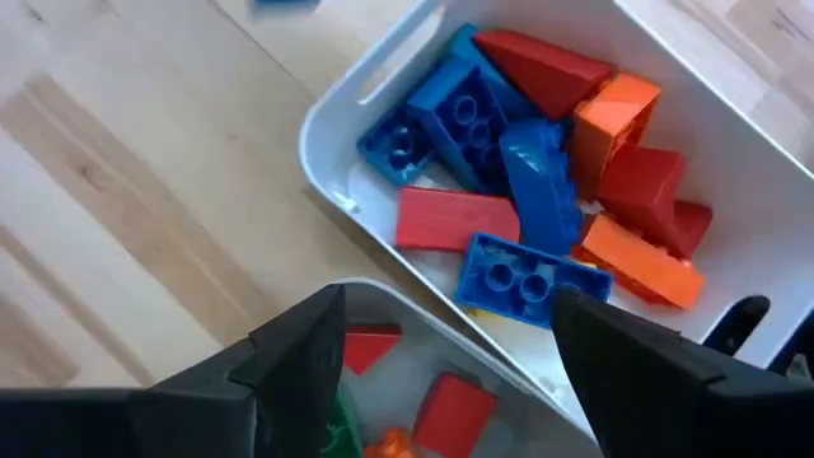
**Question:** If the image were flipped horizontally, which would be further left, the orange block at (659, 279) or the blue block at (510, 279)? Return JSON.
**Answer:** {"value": "the orange block"}

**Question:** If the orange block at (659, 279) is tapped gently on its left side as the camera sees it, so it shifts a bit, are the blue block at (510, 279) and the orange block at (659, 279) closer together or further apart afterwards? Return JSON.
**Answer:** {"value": "further apart"}

